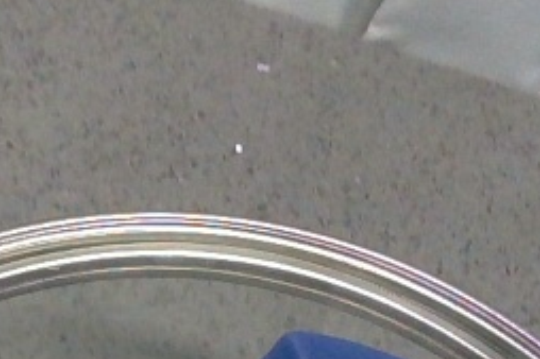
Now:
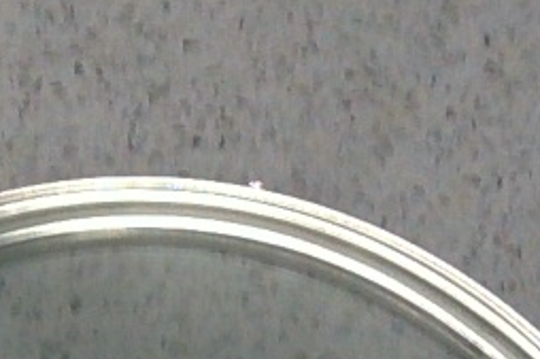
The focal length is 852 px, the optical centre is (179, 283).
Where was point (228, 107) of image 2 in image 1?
out of view
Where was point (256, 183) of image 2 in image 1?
out of view
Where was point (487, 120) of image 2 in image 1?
out of view
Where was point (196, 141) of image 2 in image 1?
out of view
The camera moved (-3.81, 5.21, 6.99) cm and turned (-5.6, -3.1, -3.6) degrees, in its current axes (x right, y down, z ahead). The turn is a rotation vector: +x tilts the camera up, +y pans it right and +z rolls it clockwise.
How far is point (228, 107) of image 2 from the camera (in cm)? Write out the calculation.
Same point in image 1: out of view, so can't triangulate
Estimated depth ≈ 16.4 cm
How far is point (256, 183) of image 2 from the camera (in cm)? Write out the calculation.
Same point in image 1: out of view, so can't triangulate
Estimated depth ≈ 15.6 cm
